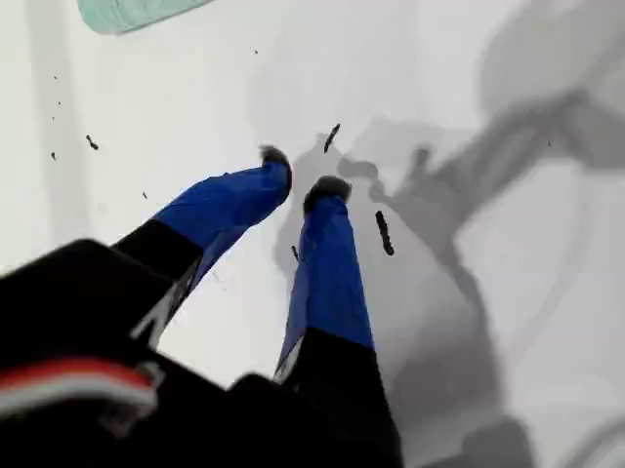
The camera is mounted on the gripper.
Operator: Does pixel (436,233) appear closer to the camera than pixel (229,75) in this picture?
Robot: Yes.
Operator: Not the pixel distance, the real one: how far is pixel (371,219) from pixel (229,75)? (in centimeters)
Robot: Approximately 8.8 cm.
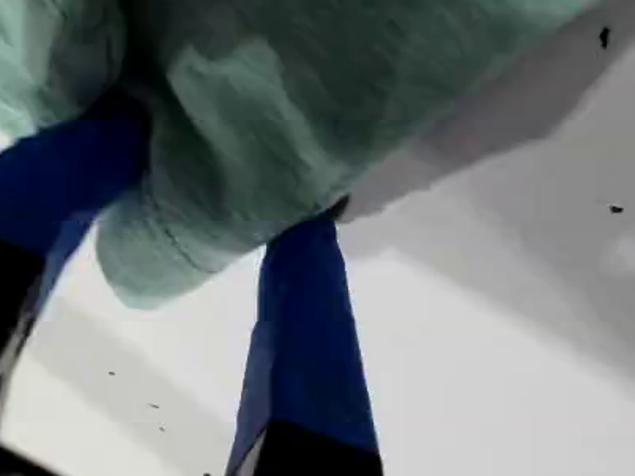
Operator: Not the pixel distance, the real one: how far is pixel (538,59) from pixel (558,54)? (in centimeters)
Robot: Approximately 0.3 cm.
